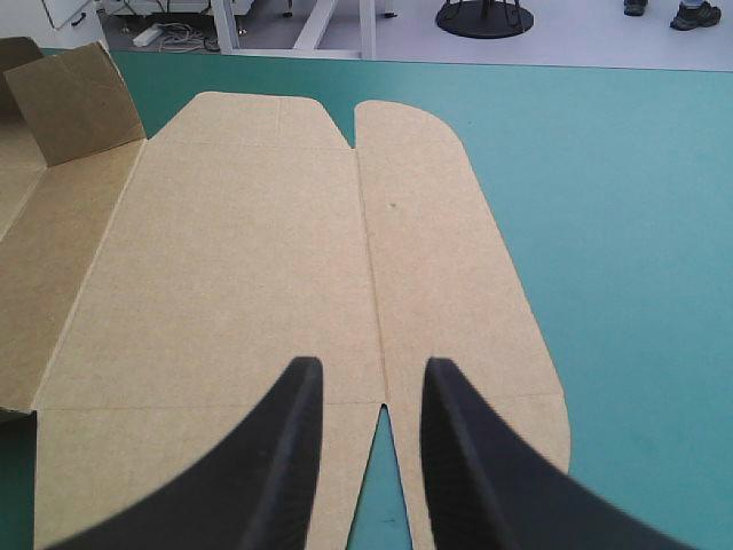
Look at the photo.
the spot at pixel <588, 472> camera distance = 11.2 inches
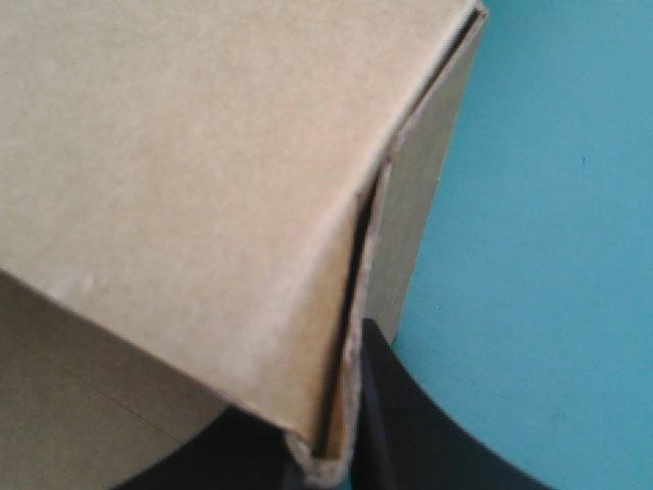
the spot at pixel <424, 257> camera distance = 11.1 inches
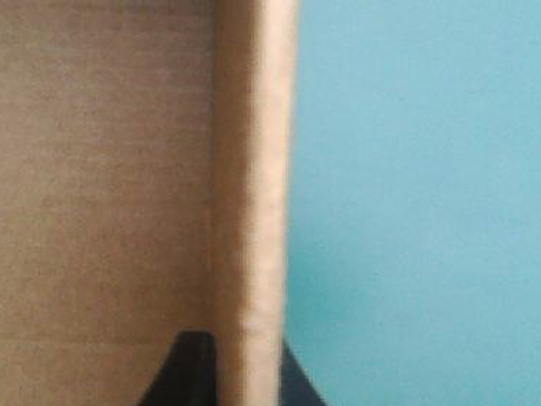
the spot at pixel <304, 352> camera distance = 7.6 inches
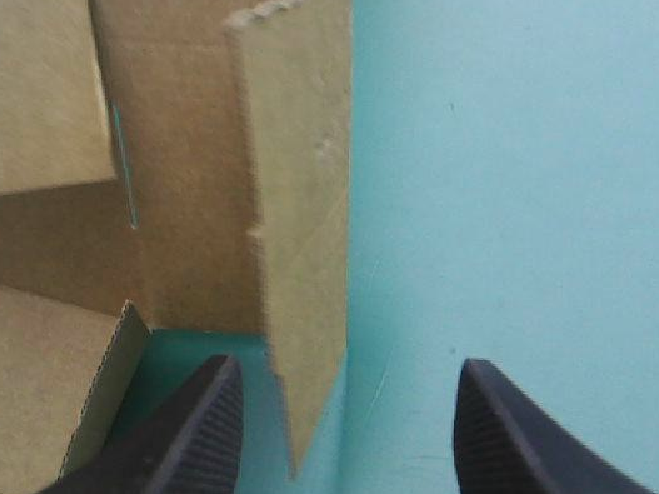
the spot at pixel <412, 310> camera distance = 13.2 inches
